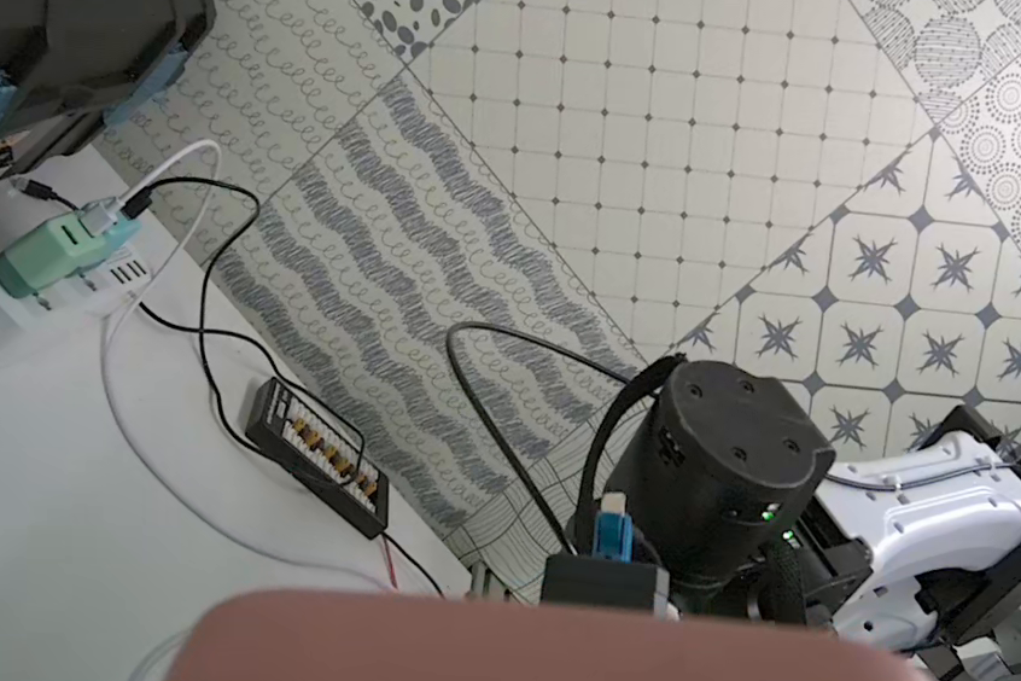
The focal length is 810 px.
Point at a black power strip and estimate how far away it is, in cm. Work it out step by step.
Pixel: (290, 426)
Edge pixels: (256, 402), (386, 512)
Size in pixels = √((386 - 256)² + (512 - 402)²) = 170 px
Real size ≈ 13.9 cm
Depth = focal length × real size / size in pixels = 810 × 13.9 / 170 = 66.2 cm
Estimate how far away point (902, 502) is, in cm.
37.7
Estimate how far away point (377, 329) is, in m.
0.776
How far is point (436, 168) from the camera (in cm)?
74.7
